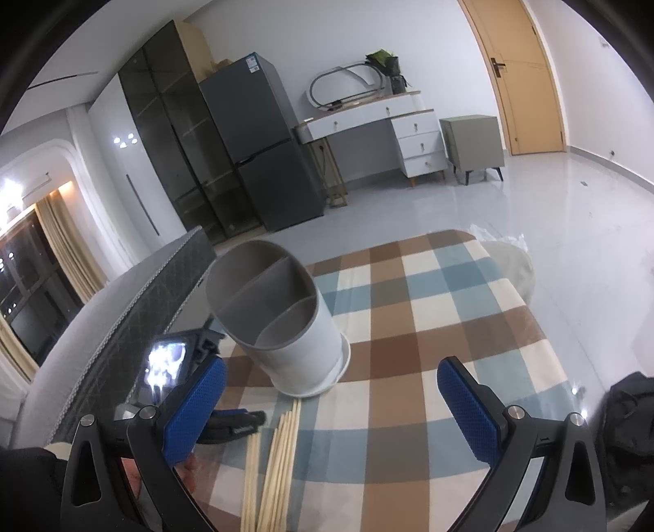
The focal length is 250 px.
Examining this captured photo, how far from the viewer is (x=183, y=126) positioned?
151.2 cm

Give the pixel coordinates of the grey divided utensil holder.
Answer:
[282,311]

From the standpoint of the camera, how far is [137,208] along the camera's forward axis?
195.8 cm

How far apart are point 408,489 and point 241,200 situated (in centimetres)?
215.2

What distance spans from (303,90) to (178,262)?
181.0 centimetres

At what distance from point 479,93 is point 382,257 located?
2.345 meters

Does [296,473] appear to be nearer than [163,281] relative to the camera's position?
Yes

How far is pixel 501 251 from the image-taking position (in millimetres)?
617

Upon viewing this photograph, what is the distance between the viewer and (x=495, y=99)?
4.953 feet

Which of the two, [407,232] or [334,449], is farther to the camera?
[407,232]

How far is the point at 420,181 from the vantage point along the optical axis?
72.97 inches

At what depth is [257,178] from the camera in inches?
67.51

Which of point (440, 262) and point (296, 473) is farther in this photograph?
point (440, 262)

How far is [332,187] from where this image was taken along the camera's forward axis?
2.168m

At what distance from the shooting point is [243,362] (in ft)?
1.281

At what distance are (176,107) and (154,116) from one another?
27.1 centimetres

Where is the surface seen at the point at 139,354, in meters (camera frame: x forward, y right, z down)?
(0.651, -0.663, 0.239)

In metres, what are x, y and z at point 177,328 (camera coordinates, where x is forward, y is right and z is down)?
(0.843, -0.610, 0.171)
